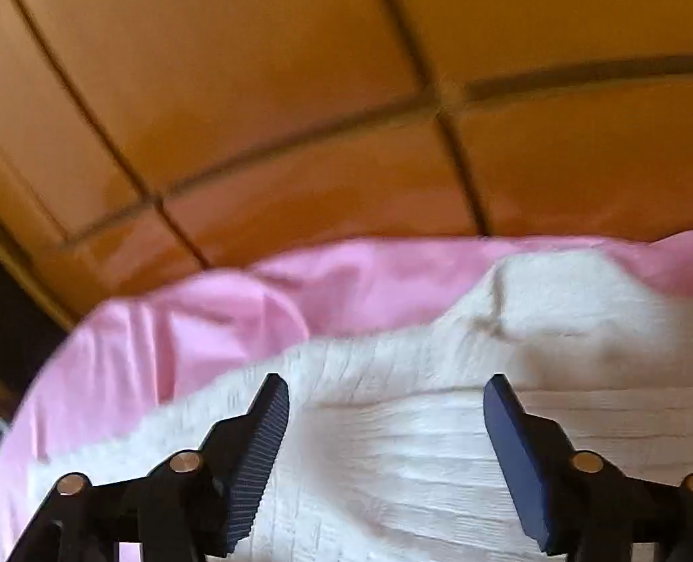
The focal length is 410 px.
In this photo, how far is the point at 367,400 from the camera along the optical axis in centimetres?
24.6

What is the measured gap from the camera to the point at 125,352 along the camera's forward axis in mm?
524

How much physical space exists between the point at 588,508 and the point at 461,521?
130 mm

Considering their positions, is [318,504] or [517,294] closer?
[318,504]

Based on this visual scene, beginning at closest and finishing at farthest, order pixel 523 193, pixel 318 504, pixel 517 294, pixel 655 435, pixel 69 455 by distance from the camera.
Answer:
pixel 655 435 → pixel 318 504 → pixel 517 294 → pixel 523 193 → pixel 69 455

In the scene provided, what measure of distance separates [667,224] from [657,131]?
0.333 feet

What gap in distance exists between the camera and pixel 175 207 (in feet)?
1.746

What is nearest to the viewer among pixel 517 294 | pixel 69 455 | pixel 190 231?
pixel 517 294

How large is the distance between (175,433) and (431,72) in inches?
15.29

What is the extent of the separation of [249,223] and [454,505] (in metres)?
0.422

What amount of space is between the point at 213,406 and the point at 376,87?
0.308 metres

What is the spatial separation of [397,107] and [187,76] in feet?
0.728

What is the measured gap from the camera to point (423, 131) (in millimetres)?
341

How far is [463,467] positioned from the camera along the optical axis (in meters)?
0.182

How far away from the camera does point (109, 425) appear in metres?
0.429

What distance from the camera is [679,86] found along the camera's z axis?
0.211 metres

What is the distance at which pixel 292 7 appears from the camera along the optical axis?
0.941ft

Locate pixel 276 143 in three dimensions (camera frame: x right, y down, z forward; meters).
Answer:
(-0.074, -0.141, 0.405)

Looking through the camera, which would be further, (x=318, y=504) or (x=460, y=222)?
(x=460, y=222)

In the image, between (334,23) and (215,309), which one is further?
(215,309)

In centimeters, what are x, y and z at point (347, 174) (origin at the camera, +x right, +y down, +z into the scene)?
(0.0, -10.8, 40.7)

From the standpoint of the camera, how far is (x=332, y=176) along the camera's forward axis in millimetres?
415

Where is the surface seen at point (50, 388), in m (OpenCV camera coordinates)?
(-0.536, 0.189, 0.579)
